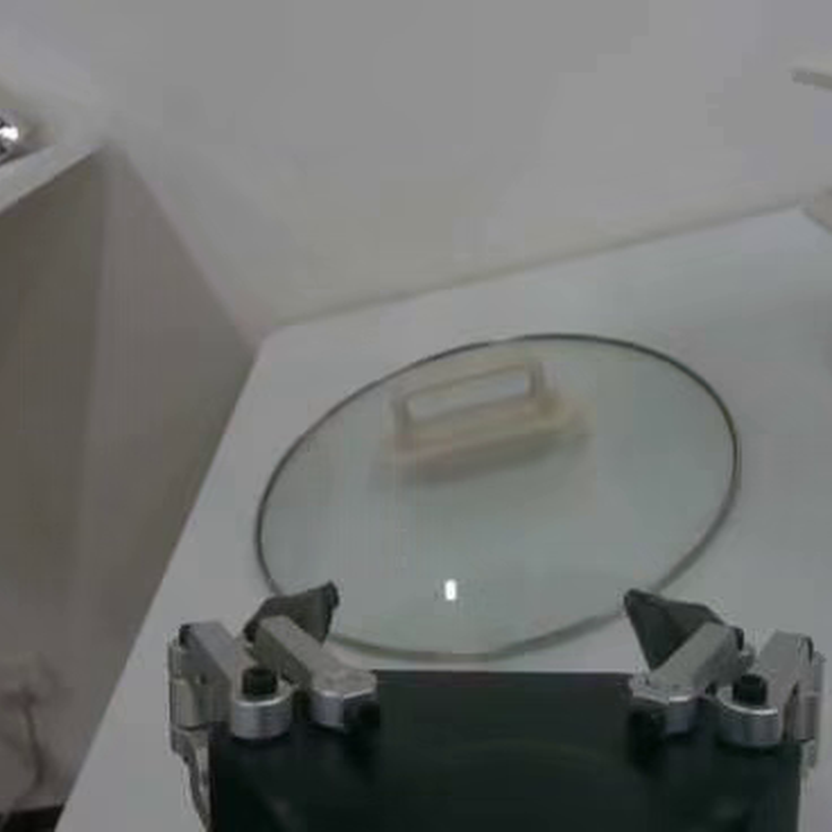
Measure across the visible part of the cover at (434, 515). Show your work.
Physical span ≈ 27.9 cm
Endpoints: (262, 573), (728, 418)
Span in the image = sqrt((728 - 262)^2 + (573 - 418)^2) = 491 px
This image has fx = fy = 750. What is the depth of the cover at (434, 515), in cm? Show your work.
Depth = focal length * physical span / span in the image = 750 * 27.9 / 491 = 42.6 cm
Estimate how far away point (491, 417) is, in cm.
41.7
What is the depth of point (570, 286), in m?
0.601
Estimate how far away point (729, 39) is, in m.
0.555
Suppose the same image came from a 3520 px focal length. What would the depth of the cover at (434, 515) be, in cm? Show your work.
Depth = focal length * physical span / span in the image = 3520 * 27.9 / 491 = 200.0 cm
